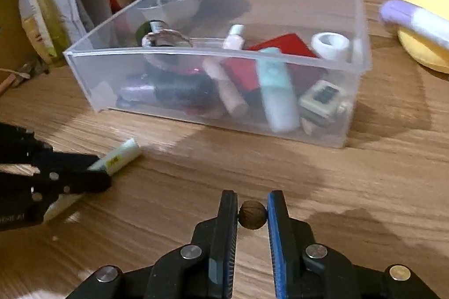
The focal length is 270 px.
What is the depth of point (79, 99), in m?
0.289
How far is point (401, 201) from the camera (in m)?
0.156
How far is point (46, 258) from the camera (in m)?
0.146
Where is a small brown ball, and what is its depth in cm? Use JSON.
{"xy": [252, 213], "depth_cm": 11.7}
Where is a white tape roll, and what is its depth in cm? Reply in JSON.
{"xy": [330, 46], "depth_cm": 24.7}
